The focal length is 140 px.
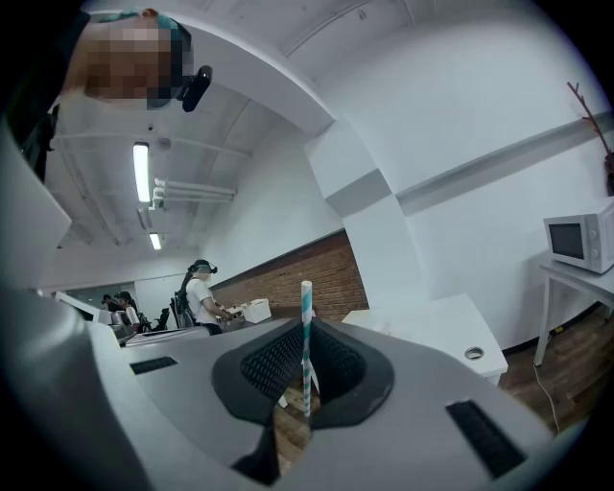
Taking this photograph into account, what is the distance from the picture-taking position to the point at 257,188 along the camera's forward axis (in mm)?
1847

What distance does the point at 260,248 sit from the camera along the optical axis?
1.85m

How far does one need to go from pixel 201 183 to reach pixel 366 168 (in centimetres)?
283.2

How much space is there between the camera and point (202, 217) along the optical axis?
3.09 m

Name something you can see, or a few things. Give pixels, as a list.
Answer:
- teal-striped straw (305, 317)

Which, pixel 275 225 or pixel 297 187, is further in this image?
pixel 275 225

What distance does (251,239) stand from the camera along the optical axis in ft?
6.52

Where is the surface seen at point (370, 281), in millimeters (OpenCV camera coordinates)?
(438, 258, 955)

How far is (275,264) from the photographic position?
1.88m

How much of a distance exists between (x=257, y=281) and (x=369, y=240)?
6.151ft

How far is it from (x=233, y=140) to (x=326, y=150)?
62.26 inches

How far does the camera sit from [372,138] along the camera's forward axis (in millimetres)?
881

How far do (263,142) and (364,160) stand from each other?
1.67 meters

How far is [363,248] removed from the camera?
978 millimetres

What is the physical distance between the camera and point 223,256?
2799 millimetres

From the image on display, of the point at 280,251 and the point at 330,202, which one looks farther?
the point at 280,251

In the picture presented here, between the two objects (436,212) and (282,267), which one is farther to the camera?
(282,267)

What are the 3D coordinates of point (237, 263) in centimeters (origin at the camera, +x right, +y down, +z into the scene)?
(-122.7, 32.0, 235.0)
